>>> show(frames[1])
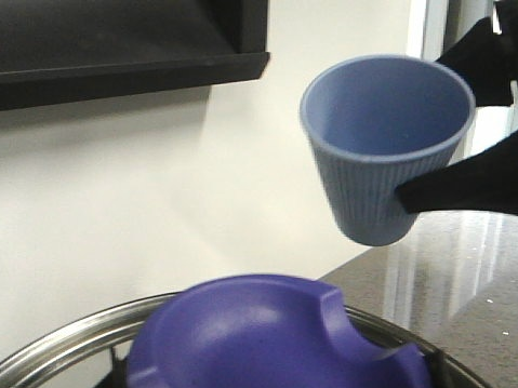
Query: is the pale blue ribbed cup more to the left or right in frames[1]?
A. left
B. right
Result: B
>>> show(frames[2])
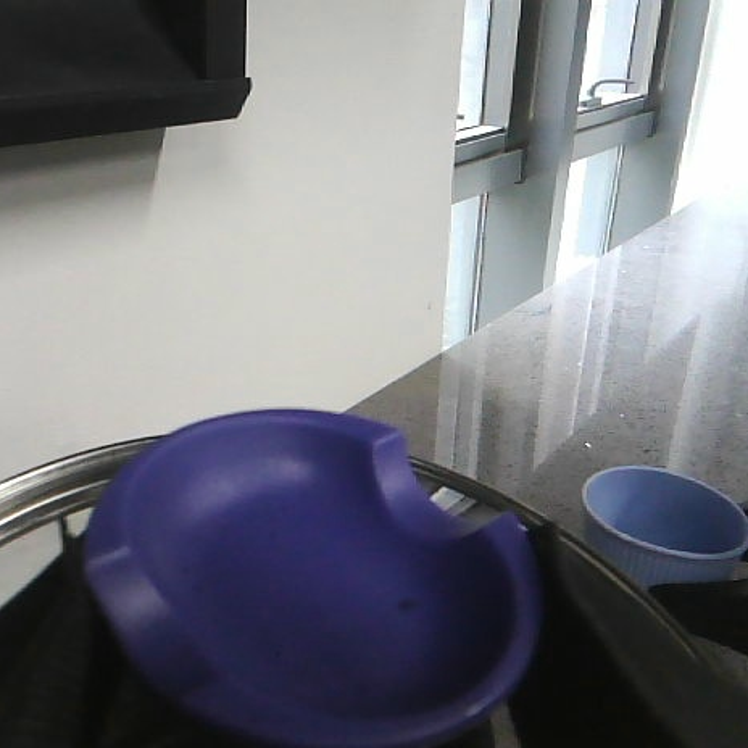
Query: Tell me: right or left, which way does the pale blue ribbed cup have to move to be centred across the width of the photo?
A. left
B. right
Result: A
